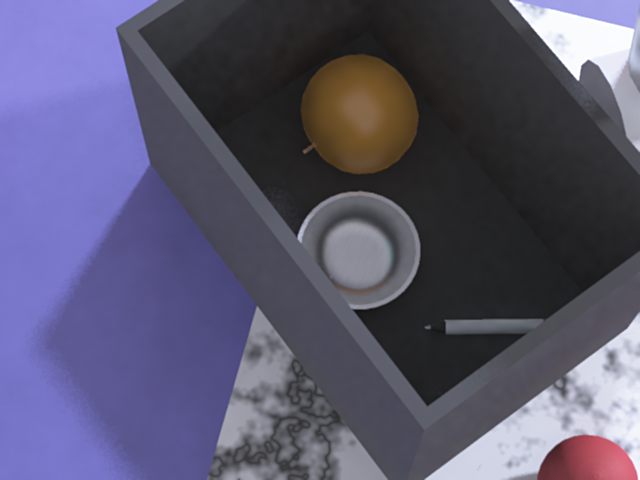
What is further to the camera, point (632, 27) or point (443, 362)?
point (632, 27)

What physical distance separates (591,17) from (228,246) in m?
0.339

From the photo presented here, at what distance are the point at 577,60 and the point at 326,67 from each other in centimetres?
20.4

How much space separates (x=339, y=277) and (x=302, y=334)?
10.3 centimetres

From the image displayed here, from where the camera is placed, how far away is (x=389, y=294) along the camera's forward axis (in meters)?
1.089

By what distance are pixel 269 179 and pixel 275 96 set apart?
6.5 centimetres

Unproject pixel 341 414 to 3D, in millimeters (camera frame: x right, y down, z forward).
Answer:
(15, 119, 1071)

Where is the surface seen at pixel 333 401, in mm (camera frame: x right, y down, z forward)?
(9, 110, 1068)

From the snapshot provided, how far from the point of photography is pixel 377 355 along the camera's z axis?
869mm

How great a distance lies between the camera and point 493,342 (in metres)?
1.096

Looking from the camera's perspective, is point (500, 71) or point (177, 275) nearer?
point (500, 71)

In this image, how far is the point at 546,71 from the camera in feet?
3.055

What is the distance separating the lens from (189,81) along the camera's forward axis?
1.040 metres

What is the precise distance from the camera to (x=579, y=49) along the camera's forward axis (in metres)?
1.173

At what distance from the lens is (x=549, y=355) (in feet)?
3.086

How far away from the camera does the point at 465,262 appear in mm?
1115

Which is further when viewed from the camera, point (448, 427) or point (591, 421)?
point (591, 421)
